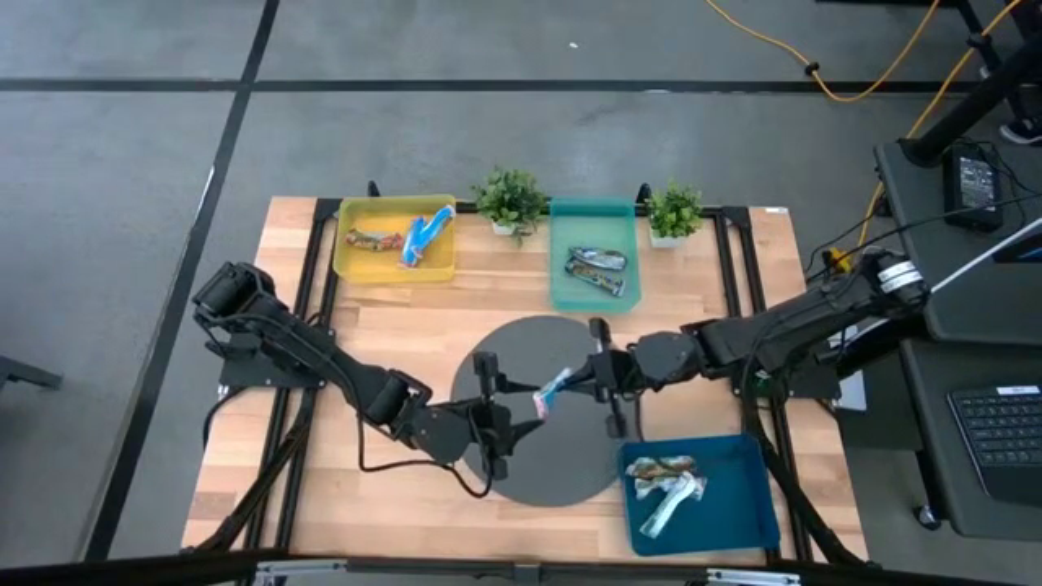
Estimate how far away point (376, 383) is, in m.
0.680
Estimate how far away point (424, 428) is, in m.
0.622
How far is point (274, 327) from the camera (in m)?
0.645
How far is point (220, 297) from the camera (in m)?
0.668
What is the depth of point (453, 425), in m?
0.635
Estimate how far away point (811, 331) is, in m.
0.837
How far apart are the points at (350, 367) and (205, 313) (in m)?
0.198
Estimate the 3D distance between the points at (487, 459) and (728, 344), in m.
0.376
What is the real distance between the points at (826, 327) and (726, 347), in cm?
21.5
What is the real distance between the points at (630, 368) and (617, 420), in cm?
7.7
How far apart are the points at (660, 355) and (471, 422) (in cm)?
26.8
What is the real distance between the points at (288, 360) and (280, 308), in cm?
27.6
